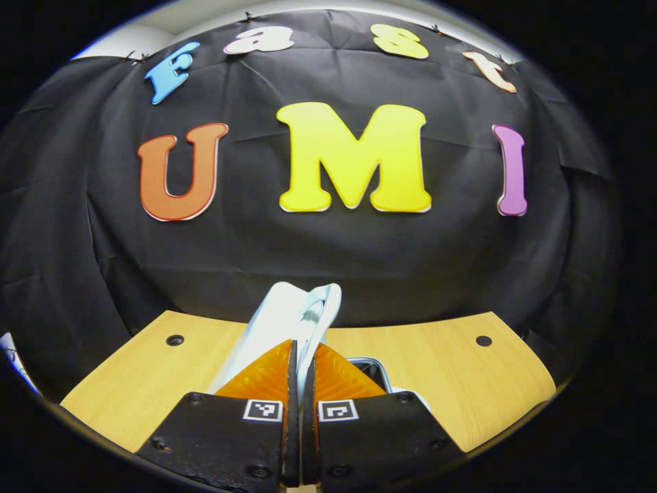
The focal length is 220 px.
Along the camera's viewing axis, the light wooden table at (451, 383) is 30 centimeters out.
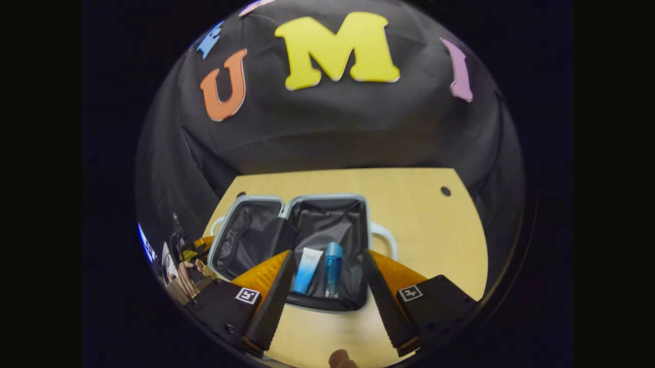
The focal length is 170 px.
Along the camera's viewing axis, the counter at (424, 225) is 43 centimeters out.
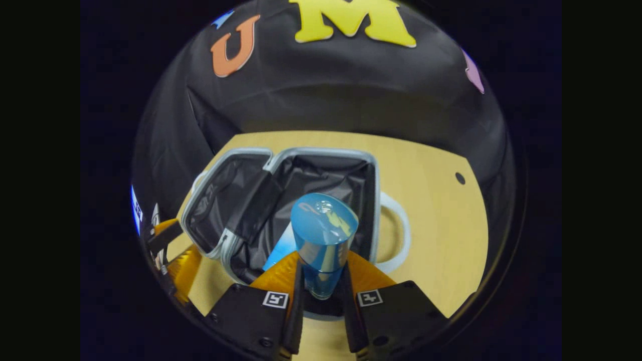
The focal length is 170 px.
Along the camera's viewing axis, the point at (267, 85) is 42 centimeters out.
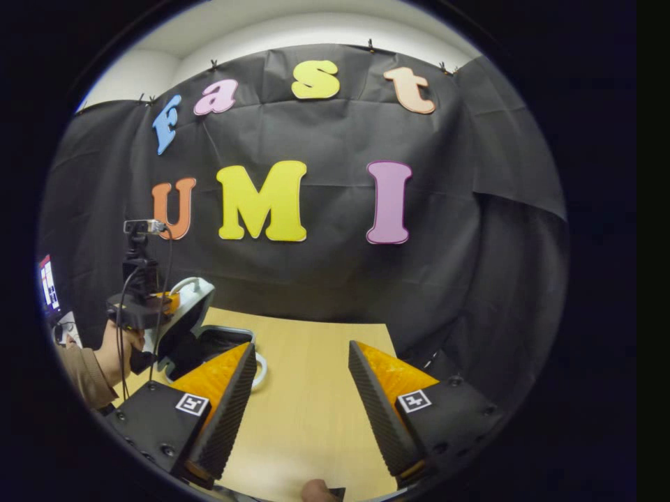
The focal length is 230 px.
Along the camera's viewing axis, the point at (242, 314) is 88 centimeters out.
